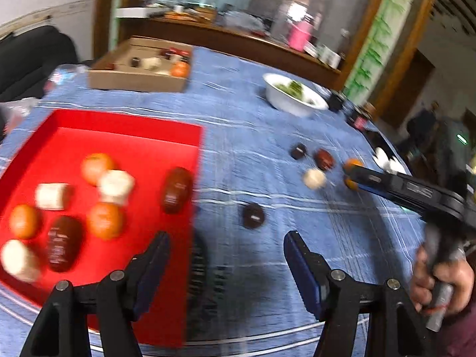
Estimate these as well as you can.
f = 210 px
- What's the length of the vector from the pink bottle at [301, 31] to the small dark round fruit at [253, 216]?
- 0.860 m
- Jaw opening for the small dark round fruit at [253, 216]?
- 0.023 m
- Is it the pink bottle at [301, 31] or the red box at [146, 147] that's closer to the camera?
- the red box
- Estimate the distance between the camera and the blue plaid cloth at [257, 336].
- 0.133 m
